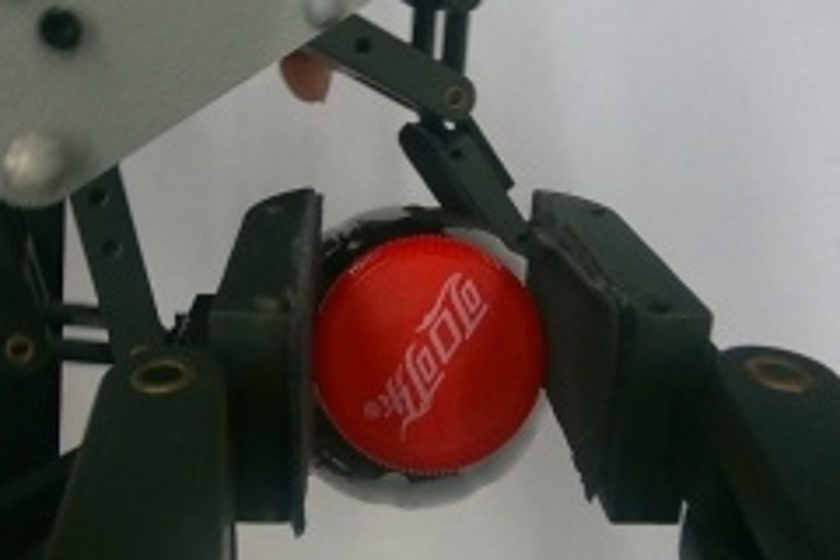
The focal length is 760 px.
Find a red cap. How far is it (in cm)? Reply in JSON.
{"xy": [432, 351], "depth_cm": 9.2}
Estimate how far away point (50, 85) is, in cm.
8.1
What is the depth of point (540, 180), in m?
0.305
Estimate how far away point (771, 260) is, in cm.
29.7
